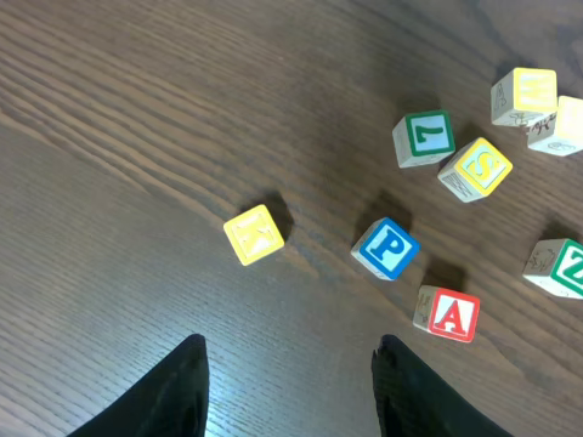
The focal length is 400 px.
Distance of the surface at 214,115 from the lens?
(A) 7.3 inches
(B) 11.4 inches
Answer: B
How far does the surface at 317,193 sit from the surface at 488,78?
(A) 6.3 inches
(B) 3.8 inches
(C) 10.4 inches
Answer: A
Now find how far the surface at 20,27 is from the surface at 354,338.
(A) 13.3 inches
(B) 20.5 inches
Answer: A
